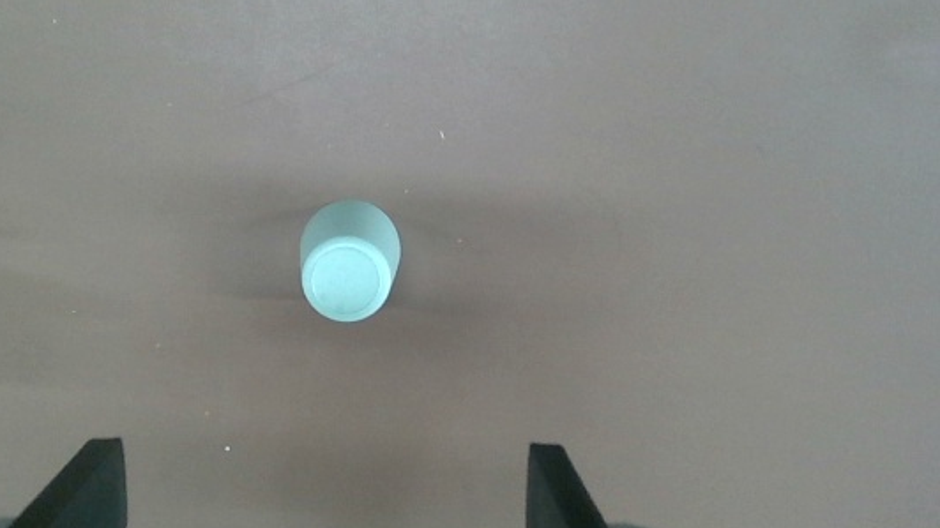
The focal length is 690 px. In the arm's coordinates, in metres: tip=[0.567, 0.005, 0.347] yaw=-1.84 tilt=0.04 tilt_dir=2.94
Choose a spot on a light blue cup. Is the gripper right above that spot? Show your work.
Light blue cup: at (348, 244)
Going straight down, the gripper lands at: (356, 243)
Error right in the picture ≈ -0.004 m
Error up in the picture ≈ 0.000 m
Picture right, in the arm's axes = (cos(yaw), sin(yaw)) = (cos(-1.84), sin(-1.84)) = (-0.266, -0.964)
Picture up, in the arm's axes = (-sin(yaw), cos(yaw)) = (0.964, -0.266)
Move = error right * picture right + error up * picture up = -0.004 * (-0.266, -0.964) + 0.000 * (0.964, -0.266) = (0.001, 0.004) m
Target = tip + move = (0.567, 0.005) + (0.001, 0.004) = (0.568, 0.009) m
Length of the move = sqrt(0.001^2 + 0.004^2) = 0.004 m
Lined up (within 0.02 m)? 0.004 < 0.02, so yes
